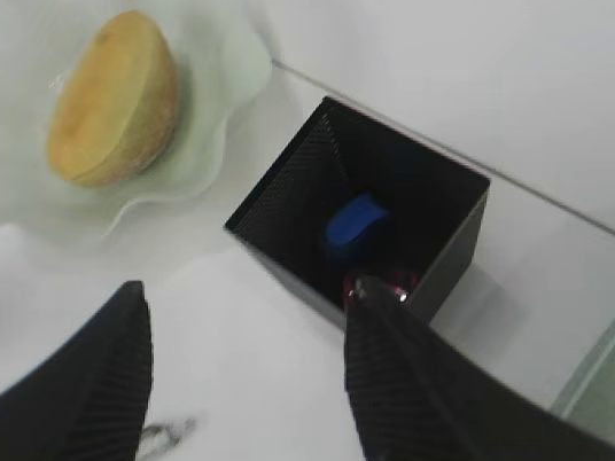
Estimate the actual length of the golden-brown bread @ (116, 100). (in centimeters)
About 10.9cm.
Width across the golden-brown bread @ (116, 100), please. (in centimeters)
About 7.0cm.
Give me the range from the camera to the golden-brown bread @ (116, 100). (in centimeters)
About 32.5cm.
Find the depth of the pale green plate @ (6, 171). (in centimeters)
About 36.9cm.
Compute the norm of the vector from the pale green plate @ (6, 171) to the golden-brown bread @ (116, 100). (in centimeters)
About 10.1cm.
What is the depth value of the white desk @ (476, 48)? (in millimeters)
About 345mm.
